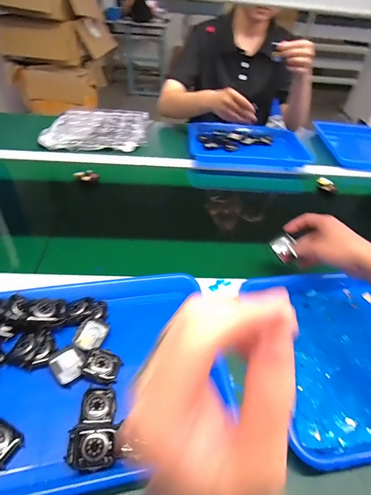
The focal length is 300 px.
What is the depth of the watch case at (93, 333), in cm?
40.6
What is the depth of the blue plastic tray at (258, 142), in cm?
91.3
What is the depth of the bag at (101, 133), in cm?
91.9
